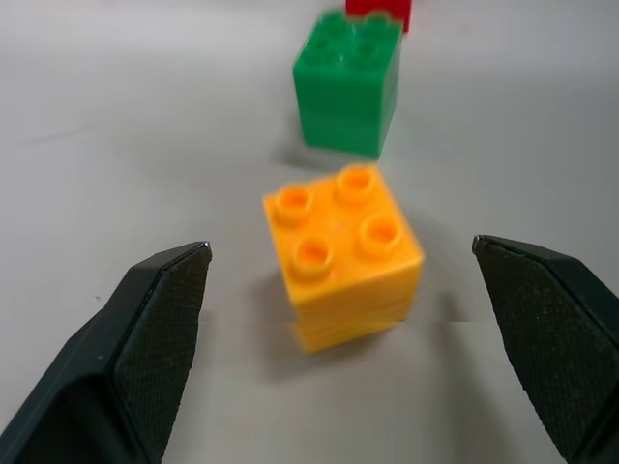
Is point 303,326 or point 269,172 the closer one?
point 303,326

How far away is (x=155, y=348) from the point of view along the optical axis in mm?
67

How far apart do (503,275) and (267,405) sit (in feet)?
0.214

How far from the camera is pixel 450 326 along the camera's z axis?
10.5 cm

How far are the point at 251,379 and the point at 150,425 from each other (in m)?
0.038

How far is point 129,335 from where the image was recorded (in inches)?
2.38

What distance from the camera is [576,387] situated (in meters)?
0.063

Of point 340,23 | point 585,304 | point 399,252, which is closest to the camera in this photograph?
point 585,304

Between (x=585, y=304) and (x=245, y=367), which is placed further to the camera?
(x=245, y=367)

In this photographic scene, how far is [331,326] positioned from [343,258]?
0.020m

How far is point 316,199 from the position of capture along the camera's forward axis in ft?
0.319

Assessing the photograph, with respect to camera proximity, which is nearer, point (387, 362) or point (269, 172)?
point (387, 362)

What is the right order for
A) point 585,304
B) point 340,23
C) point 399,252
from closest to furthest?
point 585,304 < point 399,252 < point 340,23

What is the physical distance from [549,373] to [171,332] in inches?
2.79

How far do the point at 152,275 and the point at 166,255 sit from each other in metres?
0.014

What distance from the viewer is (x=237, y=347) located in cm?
10.5

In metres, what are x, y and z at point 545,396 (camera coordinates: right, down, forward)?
(0.044, 0.031, 0.071)

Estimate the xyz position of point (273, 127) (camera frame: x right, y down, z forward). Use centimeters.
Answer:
(-1.5, -4.4, 15.9)

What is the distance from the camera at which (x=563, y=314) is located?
0.066 metres

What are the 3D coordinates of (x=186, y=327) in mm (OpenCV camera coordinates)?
(-26, 20, 82)

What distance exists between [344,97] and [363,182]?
0.041 metres

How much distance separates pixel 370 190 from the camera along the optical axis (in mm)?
94

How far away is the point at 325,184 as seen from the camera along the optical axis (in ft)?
0.327
